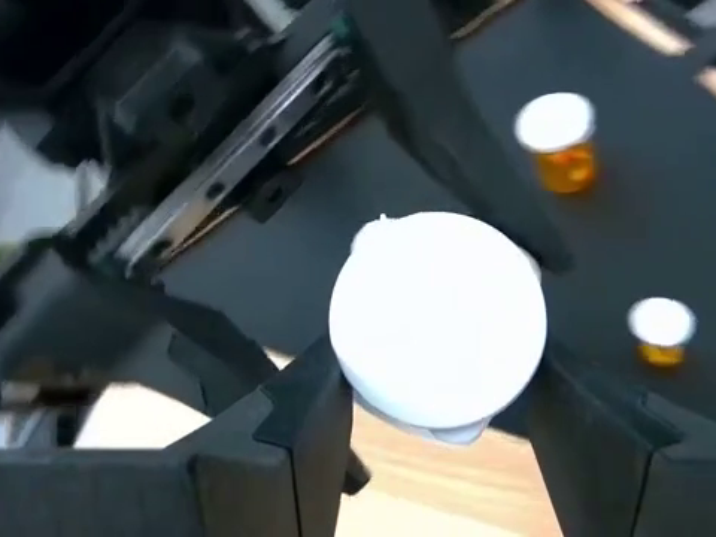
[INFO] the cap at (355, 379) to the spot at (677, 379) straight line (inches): 11
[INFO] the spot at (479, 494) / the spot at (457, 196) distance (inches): 5
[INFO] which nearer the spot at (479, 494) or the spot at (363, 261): spot at (363, 261)
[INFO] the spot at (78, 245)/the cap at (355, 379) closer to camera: cap at (355, 379)
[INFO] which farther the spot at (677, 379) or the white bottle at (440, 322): spot at (677, 379)
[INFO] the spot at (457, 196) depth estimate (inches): 4
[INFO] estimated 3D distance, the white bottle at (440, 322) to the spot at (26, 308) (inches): 4
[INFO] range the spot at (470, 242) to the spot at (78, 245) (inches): 4
